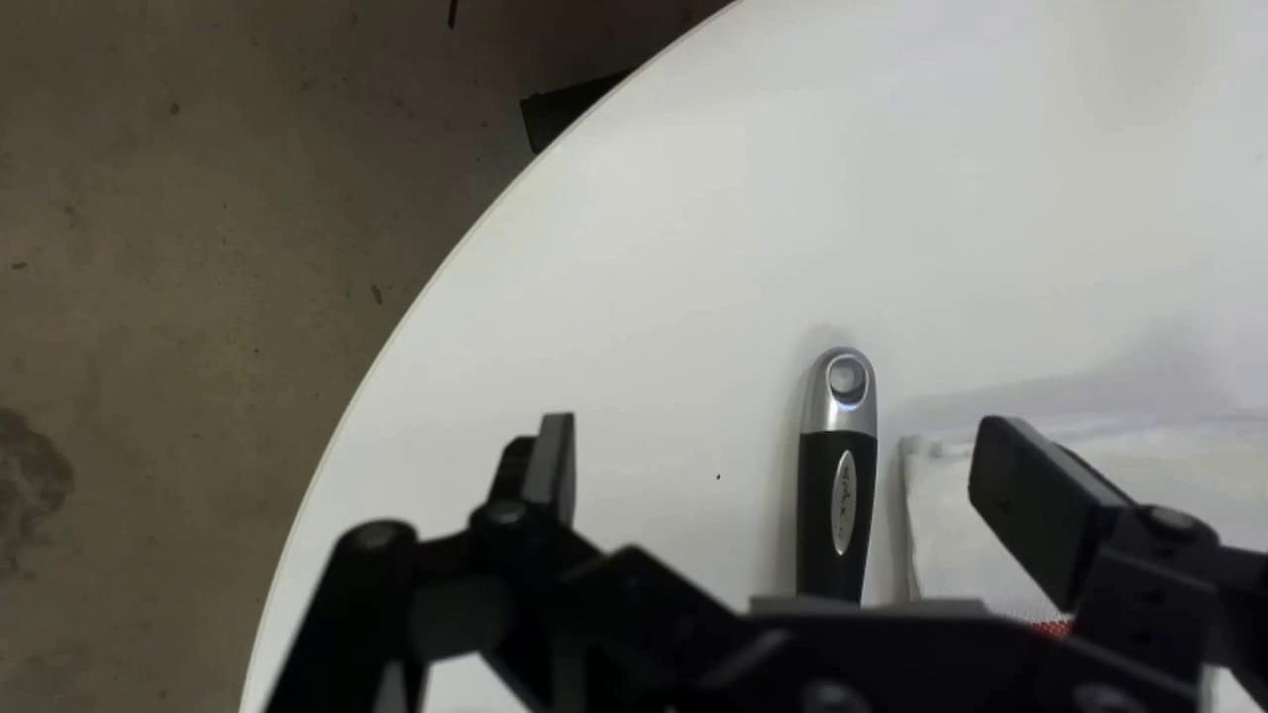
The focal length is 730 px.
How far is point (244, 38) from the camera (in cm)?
111.9
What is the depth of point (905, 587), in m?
0.303
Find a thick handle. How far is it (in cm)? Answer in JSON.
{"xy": [834, 473], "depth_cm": 27.7}
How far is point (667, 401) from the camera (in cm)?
30.8
